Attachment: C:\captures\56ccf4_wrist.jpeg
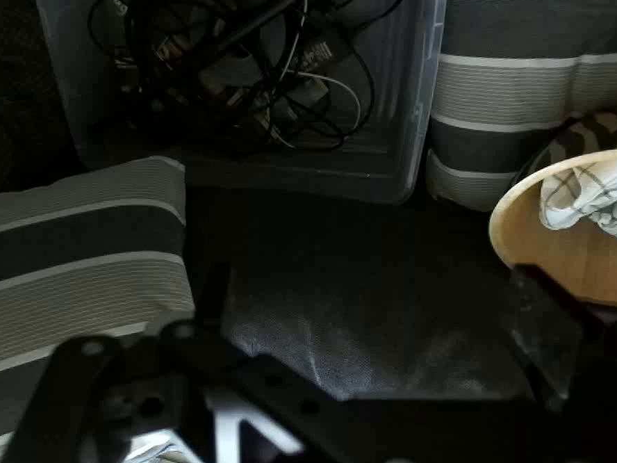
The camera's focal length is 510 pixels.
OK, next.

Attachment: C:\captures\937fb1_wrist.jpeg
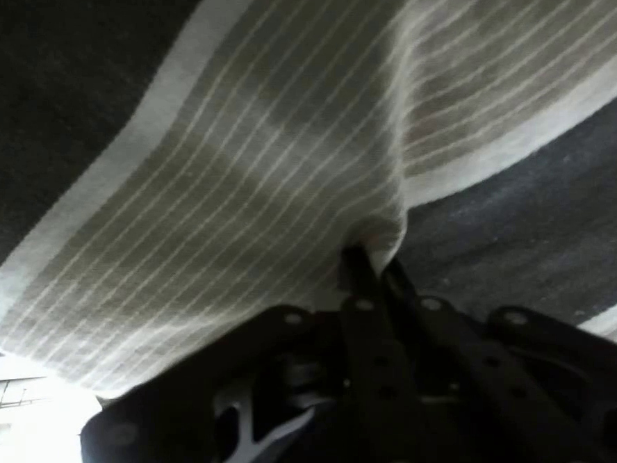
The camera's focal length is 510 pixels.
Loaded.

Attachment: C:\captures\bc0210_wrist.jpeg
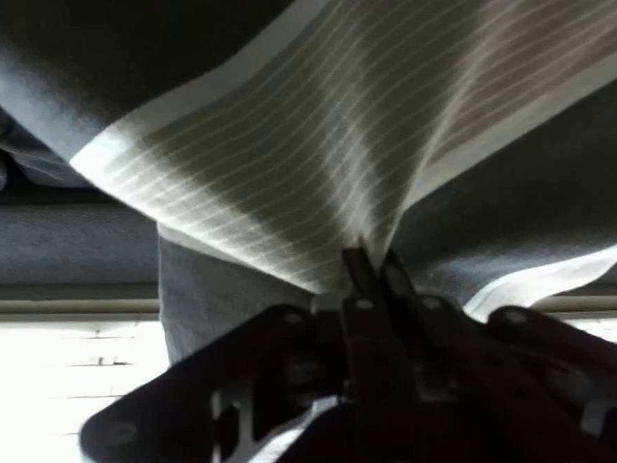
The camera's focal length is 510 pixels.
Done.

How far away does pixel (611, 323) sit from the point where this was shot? Estimated at 0.752 metres.
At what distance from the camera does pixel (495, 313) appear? It's 0.126 metres away.
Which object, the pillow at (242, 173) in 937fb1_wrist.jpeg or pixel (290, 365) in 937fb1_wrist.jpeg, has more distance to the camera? The pillow at (242, 173) in 937fb1_wrist.jpeg is more distant.
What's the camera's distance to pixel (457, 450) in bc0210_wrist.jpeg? 0.085 metres, roughly.
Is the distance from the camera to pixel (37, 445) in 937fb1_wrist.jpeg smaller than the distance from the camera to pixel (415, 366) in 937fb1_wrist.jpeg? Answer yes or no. no
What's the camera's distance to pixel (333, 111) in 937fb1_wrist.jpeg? About 0.136 metres.
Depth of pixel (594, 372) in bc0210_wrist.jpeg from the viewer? I'd estimate 0.107 metres.
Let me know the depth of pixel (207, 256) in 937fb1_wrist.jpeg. I'd estimate 0.155 metres.
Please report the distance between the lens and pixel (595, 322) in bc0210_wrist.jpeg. 0.751 metres from the camera.
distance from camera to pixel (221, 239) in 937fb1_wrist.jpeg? It's roughly 0.154 metres from the lens.
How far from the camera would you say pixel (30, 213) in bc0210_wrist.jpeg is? 0.550 metres or so.
